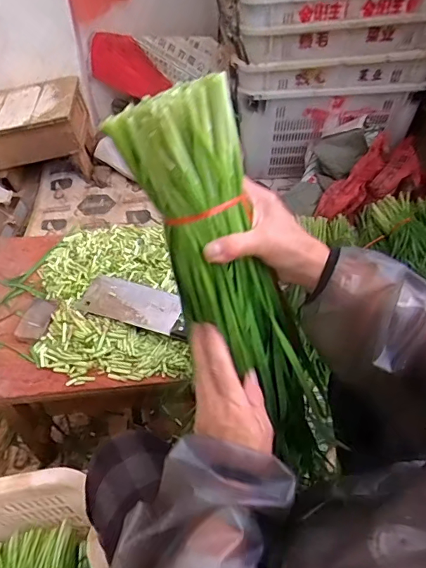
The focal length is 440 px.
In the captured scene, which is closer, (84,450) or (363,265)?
(363,265)

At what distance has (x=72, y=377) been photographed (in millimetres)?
724

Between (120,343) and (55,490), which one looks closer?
(55,490)

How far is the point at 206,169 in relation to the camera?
14.32 inches

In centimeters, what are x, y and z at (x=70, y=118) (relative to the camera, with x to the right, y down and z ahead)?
(-49.3, -57.4, 152.0)

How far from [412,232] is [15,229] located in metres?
1.328

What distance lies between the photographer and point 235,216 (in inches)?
15.74

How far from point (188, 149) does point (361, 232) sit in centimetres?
119.9

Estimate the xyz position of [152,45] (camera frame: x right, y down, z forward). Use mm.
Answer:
(-233, -913, 1678)

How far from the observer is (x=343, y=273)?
41.6cm

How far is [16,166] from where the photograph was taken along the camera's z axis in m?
1.687

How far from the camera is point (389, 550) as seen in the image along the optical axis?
29.0 cm

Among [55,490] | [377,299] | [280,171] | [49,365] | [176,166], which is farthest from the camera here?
[280,171]

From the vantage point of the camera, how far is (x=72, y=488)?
60.7cm

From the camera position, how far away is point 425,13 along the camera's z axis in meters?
1.234

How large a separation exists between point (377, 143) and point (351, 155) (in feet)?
0.316

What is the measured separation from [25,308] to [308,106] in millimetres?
1116

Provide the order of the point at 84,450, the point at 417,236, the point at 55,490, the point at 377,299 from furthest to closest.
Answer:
the point at 417,236 → the point at 84,450 → the point at 55,490 → the point at 377,299

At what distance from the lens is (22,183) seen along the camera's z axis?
176.7 centimetres

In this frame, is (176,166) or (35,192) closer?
(176,166)

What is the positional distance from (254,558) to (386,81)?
1446mm

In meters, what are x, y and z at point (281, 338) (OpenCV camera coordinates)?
(0.073, 0.058, 0.469)

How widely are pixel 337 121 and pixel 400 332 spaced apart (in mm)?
1258
